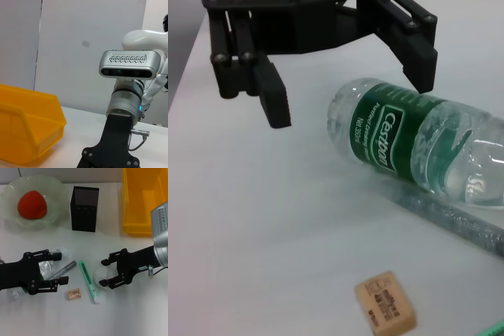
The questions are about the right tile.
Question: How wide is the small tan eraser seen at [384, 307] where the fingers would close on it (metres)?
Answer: 0.022 m

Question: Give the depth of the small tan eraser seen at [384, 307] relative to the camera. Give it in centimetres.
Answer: 23.9 cm

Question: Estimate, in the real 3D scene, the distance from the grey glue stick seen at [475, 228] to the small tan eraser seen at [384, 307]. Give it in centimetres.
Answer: 7.0 cm

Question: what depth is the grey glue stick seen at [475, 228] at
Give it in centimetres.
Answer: 27.2 cm

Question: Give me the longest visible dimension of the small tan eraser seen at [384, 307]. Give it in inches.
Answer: 1.3 in

